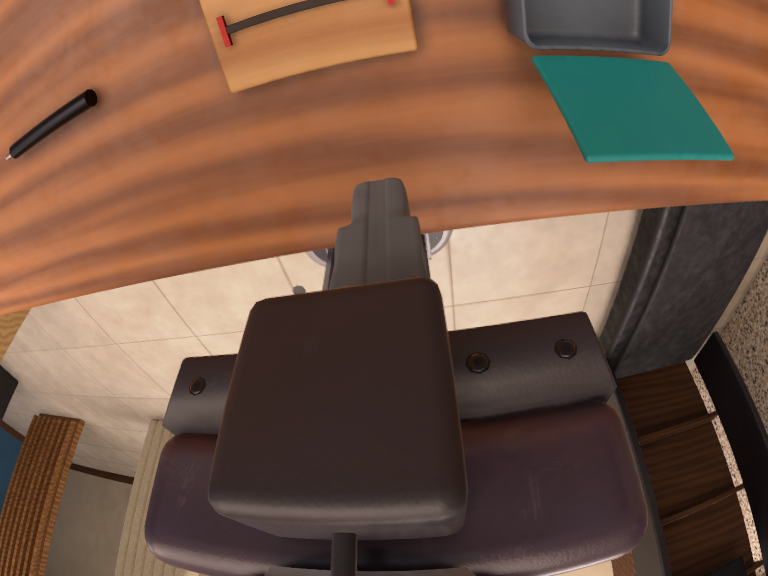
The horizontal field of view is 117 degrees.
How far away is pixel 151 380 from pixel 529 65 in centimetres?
245.5

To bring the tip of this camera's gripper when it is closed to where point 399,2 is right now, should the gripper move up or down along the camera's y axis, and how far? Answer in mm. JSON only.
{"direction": "up", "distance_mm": 139}

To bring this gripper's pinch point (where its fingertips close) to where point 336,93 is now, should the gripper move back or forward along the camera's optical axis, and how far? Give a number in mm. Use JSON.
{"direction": "forward", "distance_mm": 81}

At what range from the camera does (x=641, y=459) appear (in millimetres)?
1138

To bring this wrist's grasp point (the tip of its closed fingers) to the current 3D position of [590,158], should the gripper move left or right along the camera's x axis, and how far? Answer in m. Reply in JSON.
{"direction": "right", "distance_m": 0.094}

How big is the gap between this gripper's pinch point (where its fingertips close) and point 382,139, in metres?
0.132

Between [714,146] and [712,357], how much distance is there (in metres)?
2.052

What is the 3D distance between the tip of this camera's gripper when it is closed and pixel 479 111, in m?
0.147

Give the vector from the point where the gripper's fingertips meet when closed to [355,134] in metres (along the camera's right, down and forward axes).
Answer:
(-0.021, -0.079, 0.104)

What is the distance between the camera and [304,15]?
18.6 centimetres

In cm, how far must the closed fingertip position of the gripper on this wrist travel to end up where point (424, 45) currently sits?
14.1

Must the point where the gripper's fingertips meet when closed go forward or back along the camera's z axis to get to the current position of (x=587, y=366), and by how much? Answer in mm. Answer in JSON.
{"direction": "back", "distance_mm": 92}

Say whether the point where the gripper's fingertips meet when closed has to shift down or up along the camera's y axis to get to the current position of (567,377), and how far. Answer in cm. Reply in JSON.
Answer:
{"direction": "down", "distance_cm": 5.0}

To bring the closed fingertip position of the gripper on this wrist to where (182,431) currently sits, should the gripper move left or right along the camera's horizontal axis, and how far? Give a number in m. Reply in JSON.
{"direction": "left", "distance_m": 0.044}

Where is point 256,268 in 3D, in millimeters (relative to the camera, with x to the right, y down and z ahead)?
(-474, -72, 1343)

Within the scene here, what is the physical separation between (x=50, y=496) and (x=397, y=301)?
402.6 cm

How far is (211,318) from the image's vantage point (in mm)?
1548

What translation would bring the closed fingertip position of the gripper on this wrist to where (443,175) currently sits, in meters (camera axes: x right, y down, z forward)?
(0.047, -0.055, 0.129)

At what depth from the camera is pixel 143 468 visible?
209.8 cm

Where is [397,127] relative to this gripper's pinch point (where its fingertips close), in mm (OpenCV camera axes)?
(10, -83, 101)
